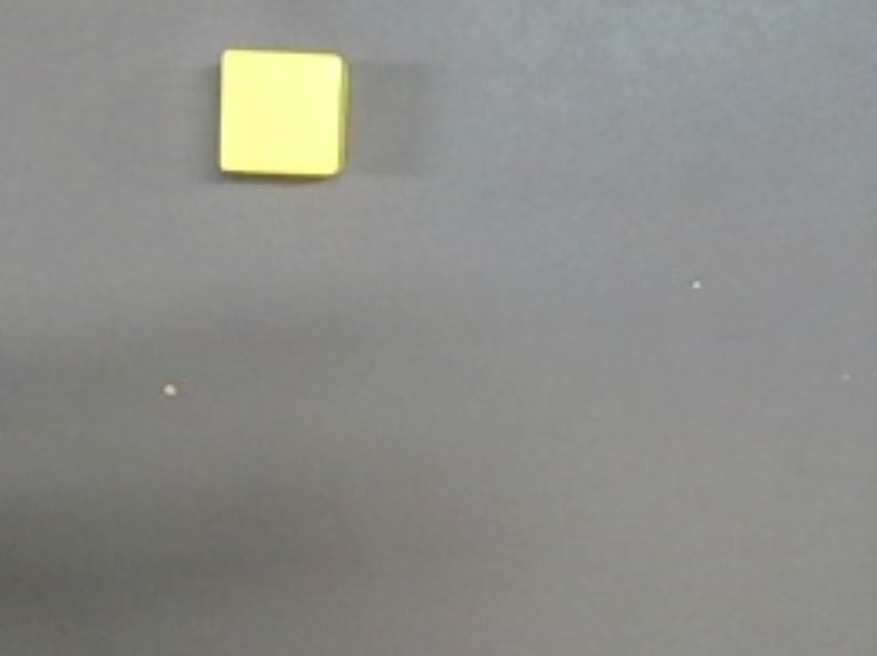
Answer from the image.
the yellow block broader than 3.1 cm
Yes
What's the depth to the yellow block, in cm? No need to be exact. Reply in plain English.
The depth of the yellow block is 53 cm.
